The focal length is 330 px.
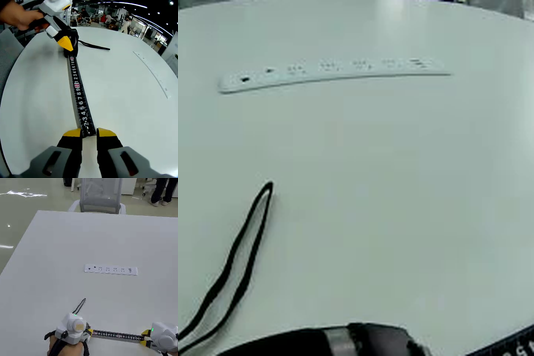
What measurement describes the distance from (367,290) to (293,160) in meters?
0.122

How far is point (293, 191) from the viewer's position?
227mm

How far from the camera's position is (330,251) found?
192 millimetres

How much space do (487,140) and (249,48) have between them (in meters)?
0.346

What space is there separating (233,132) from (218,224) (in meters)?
0.106

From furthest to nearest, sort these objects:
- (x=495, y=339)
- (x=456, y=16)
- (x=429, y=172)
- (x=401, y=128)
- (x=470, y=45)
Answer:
(x=456, y=16)
(x=470, y=45)
(x=401, y=128)
(x=429, y=172)
(x=495, y=339)

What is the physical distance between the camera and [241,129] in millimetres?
279

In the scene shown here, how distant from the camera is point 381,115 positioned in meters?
0.317

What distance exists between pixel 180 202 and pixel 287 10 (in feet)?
1.916

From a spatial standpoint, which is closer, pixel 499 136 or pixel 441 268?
pixel 441 268

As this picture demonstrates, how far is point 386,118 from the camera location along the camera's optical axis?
31.4 cm

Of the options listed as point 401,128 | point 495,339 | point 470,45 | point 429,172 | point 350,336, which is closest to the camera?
point 350,336

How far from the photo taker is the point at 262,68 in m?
0.384

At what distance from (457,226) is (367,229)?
2.48 inches

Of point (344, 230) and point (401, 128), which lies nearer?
point (344, 230)

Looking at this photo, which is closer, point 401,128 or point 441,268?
point 441,268

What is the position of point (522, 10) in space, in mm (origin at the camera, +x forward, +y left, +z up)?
(1391, -848, 881)

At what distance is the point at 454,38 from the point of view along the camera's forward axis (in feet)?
1.945

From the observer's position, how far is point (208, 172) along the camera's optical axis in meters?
0.234

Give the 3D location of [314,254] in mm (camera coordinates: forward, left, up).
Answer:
(189, 24, -44)

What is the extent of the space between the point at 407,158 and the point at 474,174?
0.192ft

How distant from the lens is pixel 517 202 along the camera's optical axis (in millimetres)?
246

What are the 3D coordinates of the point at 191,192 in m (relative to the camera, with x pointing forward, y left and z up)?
(0.216, 0.116, -0.008)
